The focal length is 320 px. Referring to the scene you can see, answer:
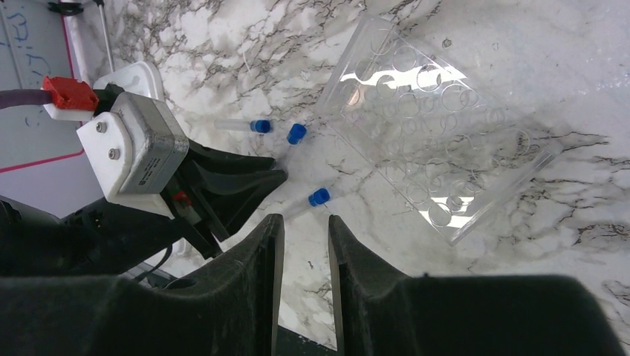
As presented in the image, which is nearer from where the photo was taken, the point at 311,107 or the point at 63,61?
the point at 311,107

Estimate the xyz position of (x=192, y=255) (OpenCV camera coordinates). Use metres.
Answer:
(-0.194, 0.118, 0.499)

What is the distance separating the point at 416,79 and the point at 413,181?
72 mm

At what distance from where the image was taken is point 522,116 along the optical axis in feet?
0.604

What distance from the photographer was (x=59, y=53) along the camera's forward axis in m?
0.571

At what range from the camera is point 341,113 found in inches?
10.42

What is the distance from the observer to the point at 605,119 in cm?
16.2

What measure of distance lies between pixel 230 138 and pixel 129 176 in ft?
0.697

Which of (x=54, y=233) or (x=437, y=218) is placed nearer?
(x=54, y=233)

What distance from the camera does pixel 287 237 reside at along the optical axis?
342mm

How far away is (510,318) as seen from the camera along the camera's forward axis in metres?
0.031

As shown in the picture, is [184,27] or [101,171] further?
[184,27]

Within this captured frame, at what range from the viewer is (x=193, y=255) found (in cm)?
49.6

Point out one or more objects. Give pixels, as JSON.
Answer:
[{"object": "clear plastic rack", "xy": [438, 126]}]

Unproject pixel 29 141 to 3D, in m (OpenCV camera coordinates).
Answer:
(-0.454, -0.061, 0.502)

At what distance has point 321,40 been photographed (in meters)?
0.262

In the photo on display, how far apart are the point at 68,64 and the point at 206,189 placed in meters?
0.581

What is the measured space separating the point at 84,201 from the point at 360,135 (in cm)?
71.3
